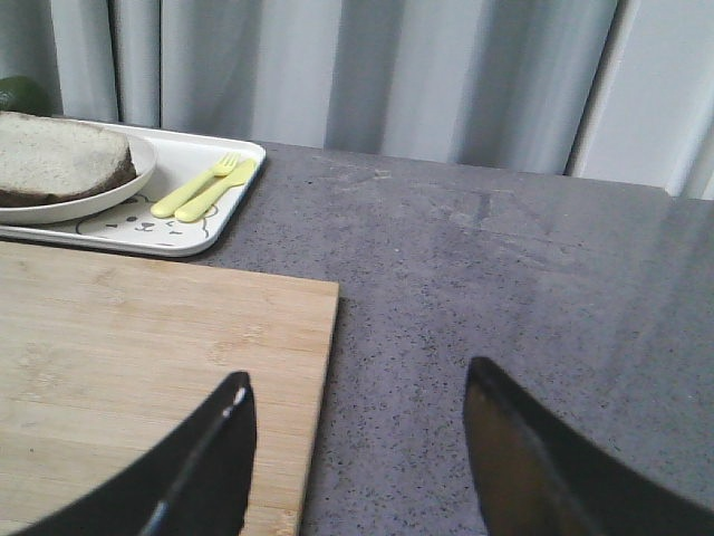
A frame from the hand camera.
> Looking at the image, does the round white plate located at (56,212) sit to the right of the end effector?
No.
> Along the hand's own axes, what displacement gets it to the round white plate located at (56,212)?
Left by 0.256 m, down by 0.059 m and forward by 0.349 m.
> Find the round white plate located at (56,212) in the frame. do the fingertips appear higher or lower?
Lower.
